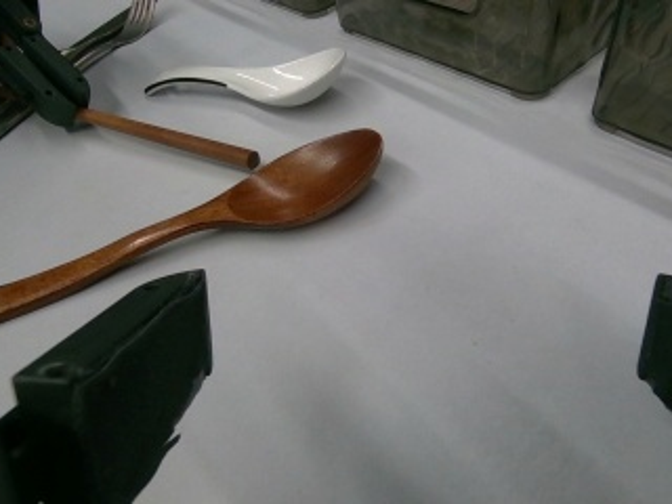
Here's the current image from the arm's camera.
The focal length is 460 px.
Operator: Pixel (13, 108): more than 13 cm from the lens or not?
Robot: yes
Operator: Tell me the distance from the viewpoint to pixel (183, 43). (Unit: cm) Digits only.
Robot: 32.7
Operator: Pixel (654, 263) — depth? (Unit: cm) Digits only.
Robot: 13.9
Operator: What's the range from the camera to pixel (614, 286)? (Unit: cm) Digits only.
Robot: 13.7
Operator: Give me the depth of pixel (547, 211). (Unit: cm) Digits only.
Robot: 16.3
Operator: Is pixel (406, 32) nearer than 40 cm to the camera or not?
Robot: yes
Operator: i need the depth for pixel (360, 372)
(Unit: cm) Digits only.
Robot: 13.8
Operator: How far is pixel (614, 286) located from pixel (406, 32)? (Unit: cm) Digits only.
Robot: 17.5
